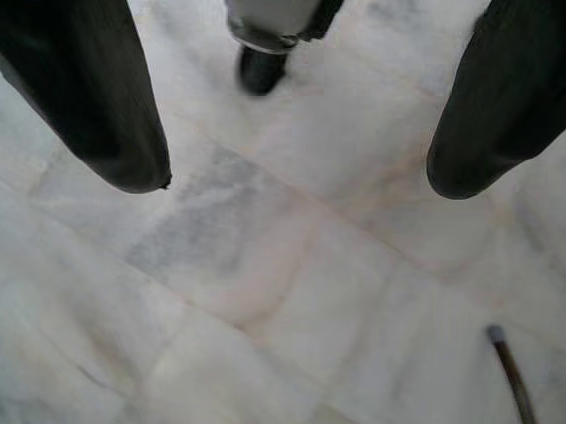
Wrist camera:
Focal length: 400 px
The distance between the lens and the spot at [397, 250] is 66.4 cm.
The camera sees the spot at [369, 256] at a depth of 66.6 cm.
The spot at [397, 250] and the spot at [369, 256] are 4.8 cm apart.
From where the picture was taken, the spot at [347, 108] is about 63.9 cm away.
